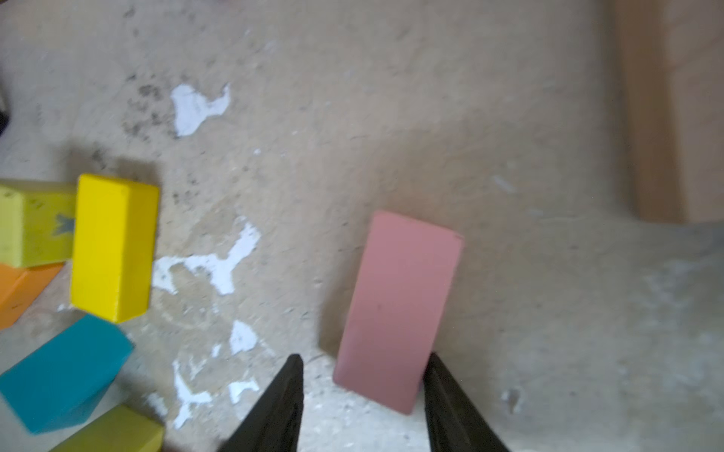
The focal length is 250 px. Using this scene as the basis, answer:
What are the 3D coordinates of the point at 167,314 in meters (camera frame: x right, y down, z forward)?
(-0.094, 0.041, 0.123)

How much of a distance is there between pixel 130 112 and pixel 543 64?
0.568 feet

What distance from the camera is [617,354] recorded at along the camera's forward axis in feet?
0.279

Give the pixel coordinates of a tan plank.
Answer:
[674, 117]

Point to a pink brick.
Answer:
[400,309]

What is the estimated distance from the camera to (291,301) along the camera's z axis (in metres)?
0.109

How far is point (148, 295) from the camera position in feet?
0.403

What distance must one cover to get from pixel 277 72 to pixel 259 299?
0.294 ft

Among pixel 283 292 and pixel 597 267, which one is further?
pixel 283 292

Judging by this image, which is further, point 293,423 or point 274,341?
point 274,341

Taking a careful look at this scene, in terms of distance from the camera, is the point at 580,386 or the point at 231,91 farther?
the point at 231,91

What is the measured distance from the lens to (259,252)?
11.0 cm

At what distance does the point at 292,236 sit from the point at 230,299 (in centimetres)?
4.1

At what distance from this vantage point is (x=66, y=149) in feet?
0.426

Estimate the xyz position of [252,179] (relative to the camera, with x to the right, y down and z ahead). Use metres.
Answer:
(-0.046, -0.018, 0.109)

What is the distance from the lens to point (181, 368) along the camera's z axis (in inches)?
4.87

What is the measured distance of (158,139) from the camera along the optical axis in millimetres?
118

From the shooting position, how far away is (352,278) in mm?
102

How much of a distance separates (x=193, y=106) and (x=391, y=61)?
3.47 inches
